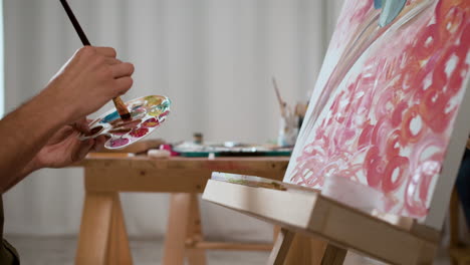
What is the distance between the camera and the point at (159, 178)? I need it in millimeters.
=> Close to 1635mm.
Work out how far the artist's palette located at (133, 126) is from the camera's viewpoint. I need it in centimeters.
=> Looks like 130cm.
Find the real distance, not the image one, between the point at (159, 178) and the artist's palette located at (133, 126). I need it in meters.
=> Around 0.35m.
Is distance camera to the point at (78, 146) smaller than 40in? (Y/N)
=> N
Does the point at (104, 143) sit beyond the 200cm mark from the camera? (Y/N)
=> N
